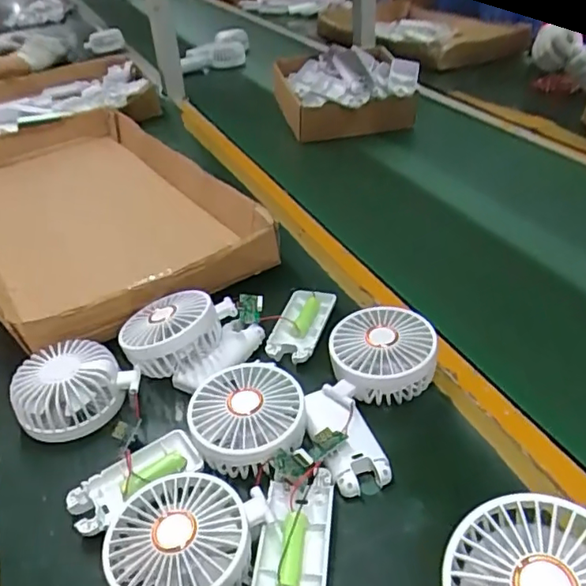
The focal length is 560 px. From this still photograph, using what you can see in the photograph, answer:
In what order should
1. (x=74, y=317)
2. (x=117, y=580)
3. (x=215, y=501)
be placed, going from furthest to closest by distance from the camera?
(x=74, y=317)
(x=215, y=501)
(x=117, y=580)

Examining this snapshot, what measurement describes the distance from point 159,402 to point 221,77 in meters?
1.04

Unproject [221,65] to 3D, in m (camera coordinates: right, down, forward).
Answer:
(-0.176, -0.562, 1.381)

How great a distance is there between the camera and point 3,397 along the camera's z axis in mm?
532

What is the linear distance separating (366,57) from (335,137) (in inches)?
6.48

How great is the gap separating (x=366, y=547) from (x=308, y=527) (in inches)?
1.55

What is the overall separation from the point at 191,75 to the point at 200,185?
673 millimetres

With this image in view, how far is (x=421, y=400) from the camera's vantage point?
1.527ft

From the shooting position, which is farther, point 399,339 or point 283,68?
point 283,68

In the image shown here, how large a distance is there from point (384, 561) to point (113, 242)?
0.70 m

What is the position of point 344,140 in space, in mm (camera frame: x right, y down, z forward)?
(90, -265, 973)

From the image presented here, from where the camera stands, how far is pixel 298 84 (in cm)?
102.0

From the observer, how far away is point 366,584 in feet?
1.16

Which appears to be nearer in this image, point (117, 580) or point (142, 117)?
point (117, 580)

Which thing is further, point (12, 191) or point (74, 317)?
point (12, 191)

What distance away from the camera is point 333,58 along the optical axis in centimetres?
96.5

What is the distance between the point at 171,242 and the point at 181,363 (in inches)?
14.84

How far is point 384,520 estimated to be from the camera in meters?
0.38

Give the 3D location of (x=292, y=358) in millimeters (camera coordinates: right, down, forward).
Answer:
(0, 59, 504)

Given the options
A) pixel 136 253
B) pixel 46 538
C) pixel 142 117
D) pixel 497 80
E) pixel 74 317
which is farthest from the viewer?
pixel 497 80

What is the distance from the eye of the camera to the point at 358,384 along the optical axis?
0.45 metres

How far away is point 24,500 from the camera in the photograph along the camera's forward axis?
42.9 centimetres

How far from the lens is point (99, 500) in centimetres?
41.2
